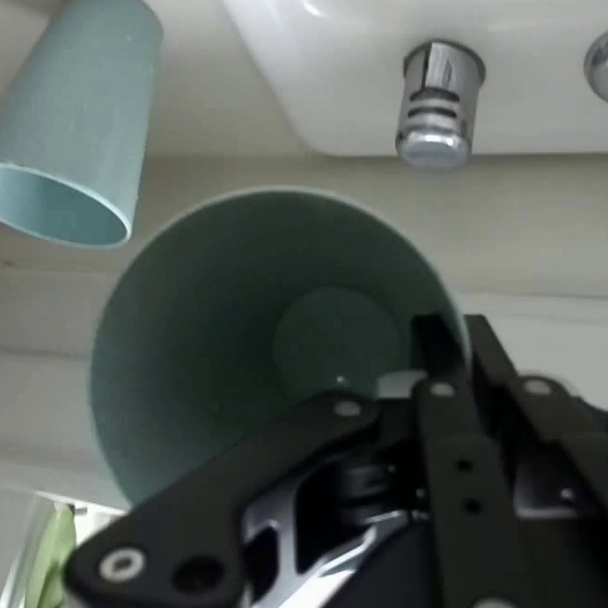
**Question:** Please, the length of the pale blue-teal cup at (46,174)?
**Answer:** 14.4 centimeters

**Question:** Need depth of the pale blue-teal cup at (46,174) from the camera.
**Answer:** 31.3 centimeters

